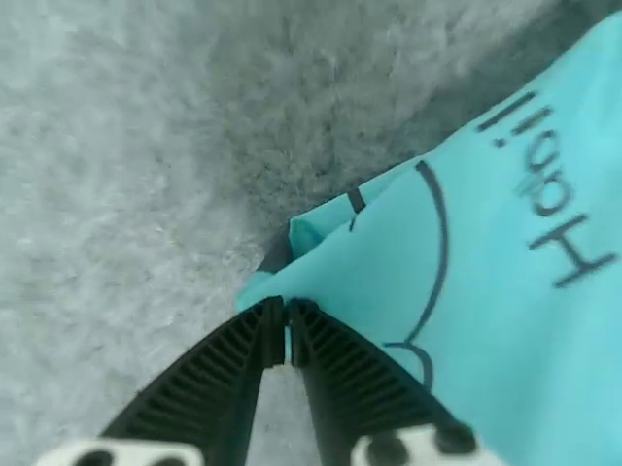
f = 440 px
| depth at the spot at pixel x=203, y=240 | 0.145 m |
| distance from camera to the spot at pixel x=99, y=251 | 0.145 m |
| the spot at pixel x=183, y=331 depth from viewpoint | 0.157 m |
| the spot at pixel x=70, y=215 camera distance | 0.141 m |
